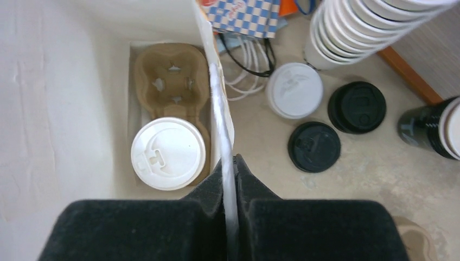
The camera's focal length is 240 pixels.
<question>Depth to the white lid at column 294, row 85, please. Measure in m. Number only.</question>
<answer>0.374</answer>
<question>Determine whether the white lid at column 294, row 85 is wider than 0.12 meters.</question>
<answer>Nope.</answer>
